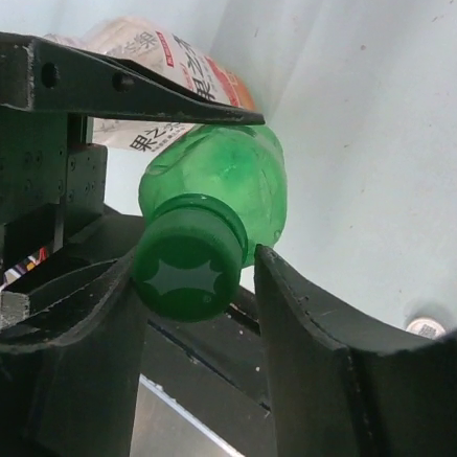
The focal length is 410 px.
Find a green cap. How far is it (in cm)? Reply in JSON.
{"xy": [192, 250], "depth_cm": 10.7}
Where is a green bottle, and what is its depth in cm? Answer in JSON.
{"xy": [211, 185], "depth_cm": 14.9}
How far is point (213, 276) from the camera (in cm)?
10.7
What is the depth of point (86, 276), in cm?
16.1
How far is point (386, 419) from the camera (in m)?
0.05
